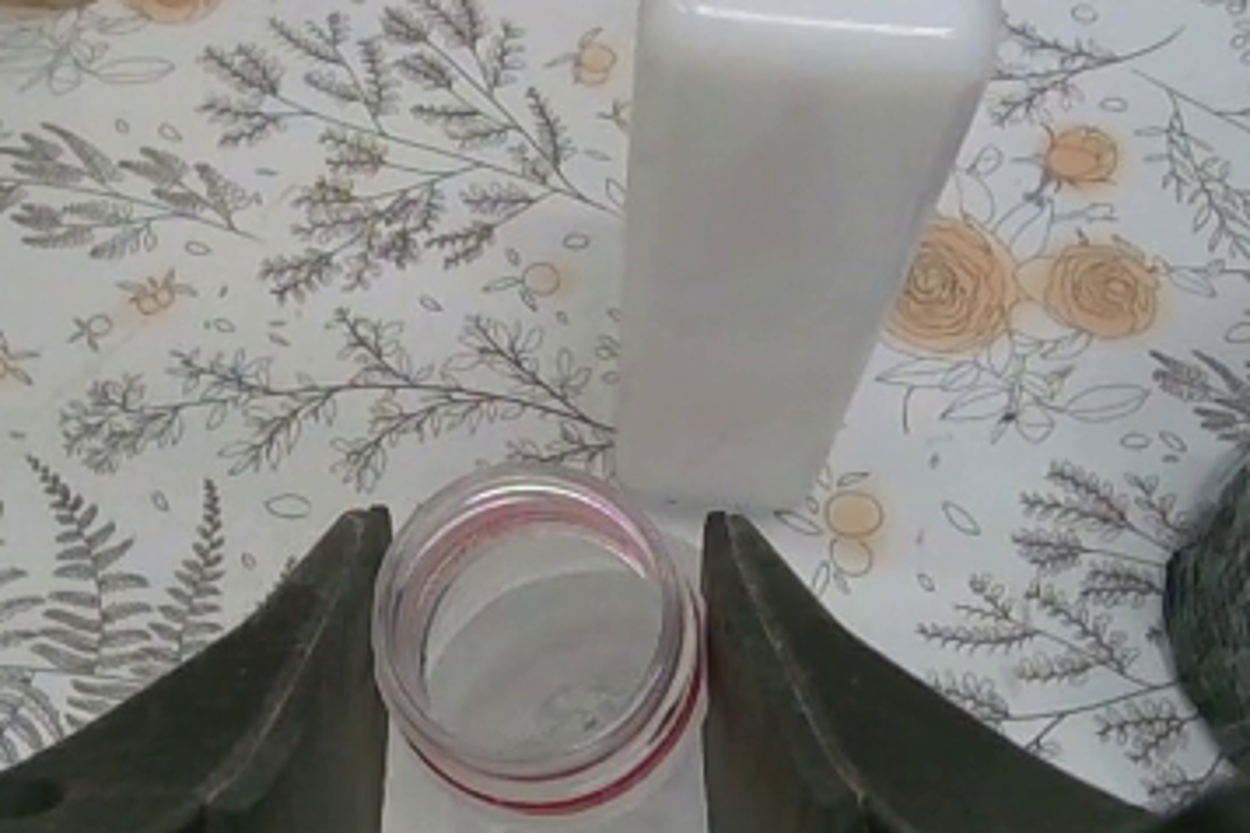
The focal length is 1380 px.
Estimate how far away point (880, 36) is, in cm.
16.9
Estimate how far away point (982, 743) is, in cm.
8.6
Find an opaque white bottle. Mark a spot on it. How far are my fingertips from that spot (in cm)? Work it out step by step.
Where the fingertips would meet: at (552, 549), depth: about 14.9 cm
Opaque white bottle: at (817, 50), depth: about 17.0 cm
Ahead = object depth - fingertip depth = 17.0 - 14.9 = 2.1 cm
Right of the fingertips: about 3.3 cm
Down from the fingertips: about -5.9 cm
Total distance = sqrt(ahead^2 + right^2 + down^2) = sqrt(2.1^2 + 3.3^2 + (-5.9)^2) = 7.1 cm
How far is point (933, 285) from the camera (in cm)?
33.8
